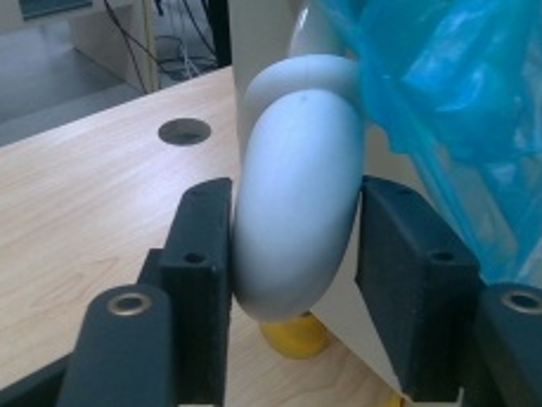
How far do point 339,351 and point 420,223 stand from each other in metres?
0.23

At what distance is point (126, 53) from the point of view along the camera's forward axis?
5.547ft

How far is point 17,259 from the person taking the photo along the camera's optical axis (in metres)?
0.34

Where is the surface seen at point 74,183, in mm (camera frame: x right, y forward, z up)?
(-159, 407, 16)

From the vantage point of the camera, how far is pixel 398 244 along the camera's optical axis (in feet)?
0.27

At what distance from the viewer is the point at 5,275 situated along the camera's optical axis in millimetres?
328

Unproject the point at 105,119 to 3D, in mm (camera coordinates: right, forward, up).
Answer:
(-161, 488, 81)

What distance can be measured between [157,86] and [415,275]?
5.889ft

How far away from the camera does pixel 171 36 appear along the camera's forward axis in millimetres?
2013

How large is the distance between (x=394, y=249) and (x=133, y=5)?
1.66m

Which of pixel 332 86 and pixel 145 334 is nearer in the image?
pixel 145 334

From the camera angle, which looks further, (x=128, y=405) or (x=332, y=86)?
(x=332, y=86)

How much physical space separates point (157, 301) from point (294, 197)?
0.101ft

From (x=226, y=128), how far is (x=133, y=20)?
1282 mm

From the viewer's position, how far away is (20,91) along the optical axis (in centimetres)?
171.8

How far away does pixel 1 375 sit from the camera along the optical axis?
27.3cm

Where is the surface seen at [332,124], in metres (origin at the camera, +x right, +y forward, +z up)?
(0.011, 0.094, 0.014)

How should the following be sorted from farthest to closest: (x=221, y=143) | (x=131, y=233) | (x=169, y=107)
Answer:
(x=169, y=107), (x=221, y=143), (x=131, y=233)

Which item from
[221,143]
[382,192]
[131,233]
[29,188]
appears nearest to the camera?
[382,192]

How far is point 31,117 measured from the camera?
1589 millimetres

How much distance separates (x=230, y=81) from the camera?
1.843 ft

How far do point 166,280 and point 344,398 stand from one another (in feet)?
0.75

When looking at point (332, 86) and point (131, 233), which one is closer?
point (332, 86)
